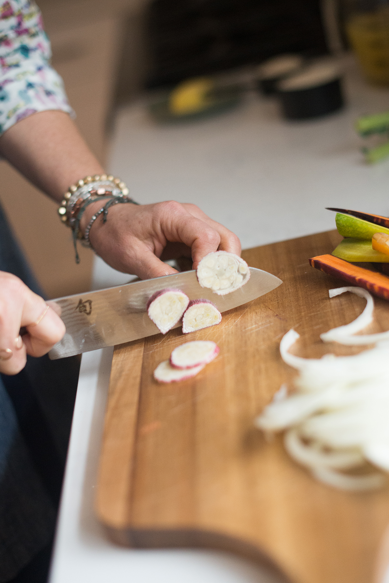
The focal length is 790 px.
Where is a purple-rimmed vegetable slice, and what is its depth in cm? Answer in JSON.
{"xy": [222, 272], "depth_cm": 61.1}
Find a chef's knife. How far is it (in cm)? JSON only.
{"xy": [131, 309], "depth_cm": 60.8}
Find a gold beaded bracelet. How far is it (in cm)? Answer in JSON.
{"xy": [86, 192], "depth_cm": 71.2}
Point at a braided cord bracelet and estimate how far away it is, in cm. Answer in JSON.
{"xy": [94, 218], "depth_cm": 69.5}
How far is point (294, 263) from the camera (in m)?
0.65
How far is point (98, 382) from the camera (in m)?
0.59
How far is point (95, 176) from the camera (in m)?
0.72
